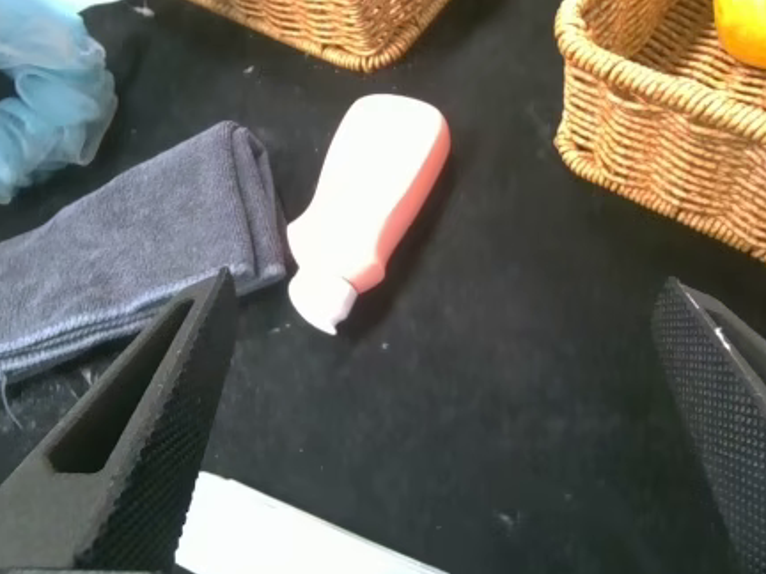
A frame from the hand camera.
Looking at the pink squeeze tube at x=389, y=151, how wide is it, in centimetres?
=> approximately 4.6 centimetres
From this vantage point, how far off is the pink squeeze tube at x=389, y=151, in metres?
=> approximately 0.263 metres
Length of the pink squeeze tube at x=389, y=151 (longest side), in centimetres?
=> approximately 11.5 centimetres
